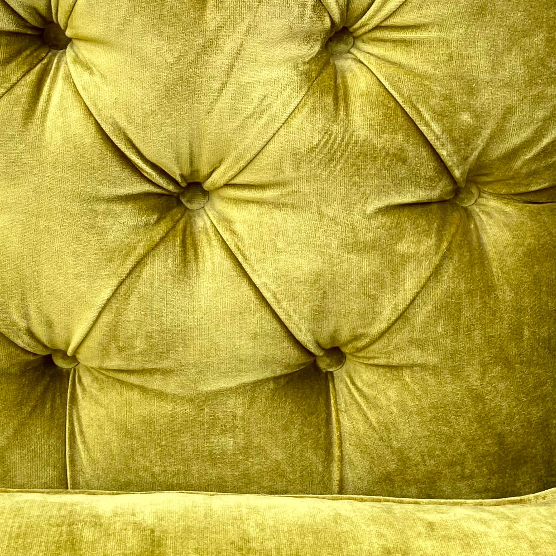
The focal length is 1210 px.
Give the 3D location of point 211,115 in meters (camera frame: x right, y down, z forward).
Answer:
(-0.05, -0.13, 0.96)

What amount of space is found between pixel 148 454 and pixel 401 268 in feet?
0.85

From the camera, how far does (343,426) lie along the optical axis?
3.38ft

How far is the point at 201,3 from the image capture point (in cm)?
94

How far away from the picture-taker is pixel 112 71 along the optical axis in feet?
3.12

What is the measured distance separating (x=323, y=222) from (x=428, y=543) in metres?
0.26

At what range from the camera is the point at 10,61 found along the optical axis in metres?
0.96

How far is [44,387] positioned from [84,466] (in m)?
0.07

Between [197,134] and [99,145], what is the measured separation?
0.08 meters

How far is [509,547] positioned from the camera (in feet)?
2.99

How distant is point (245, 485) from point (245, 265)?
0.18 m

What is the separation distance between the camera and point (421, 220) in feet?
3.29

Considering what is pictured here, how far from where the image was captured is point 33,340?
100 centimetres

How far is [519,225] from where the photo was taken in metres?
1.03

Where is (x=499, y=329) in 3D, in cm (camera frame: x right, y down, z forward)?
(18, 4, 101)

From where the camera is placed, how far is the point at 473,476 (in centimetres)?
103

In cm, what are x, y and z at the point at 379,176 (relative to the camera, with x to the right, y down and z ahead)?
(8, -8, 98)

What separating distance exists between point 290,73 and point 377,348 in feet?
0.78
